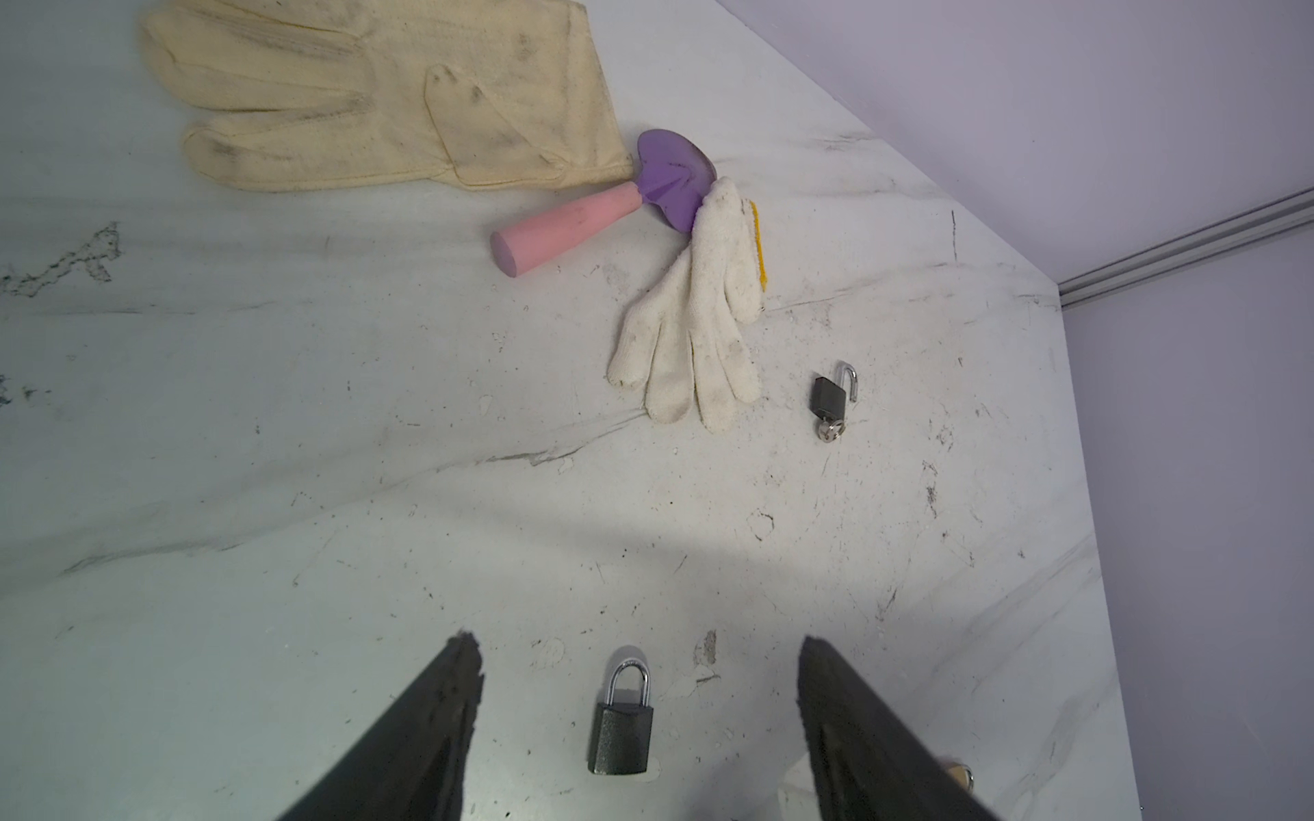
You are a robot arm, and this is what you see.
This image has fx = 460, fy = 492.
1. With fake shallow focus locked on the nearest part of the scene, which of the lock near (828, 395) or the padlock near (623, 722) would look softer?
(A) the padlock
(B) the lock
B
2. Suppose the picture is spun 180°: on which side of the padlock does the lock land, left or right?
(A) right
(B) left
B
3. Which would a tape measure from the camera show a smaller reading for, the lock or the padlock?
(A) the padlock
(B) the lock
A
4. Treating the picture as a map oriented with north at the top, which is further south: the white glove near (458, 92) or the padlock?
(A) the padlock
(B) the white glove
A
5. With 12 o'clock as straight ahead, which is closer to the direction of the white glove for a viewer in front of the camera looking back at it: 9 o'clock or 3 o'clock?
(A) 9 o'clock
(B) 3 o'clock
B
6. If the photo were rotated 180 degrees, which side of the lock would the white glove be on, left or right?
(A) right
(B) left
A
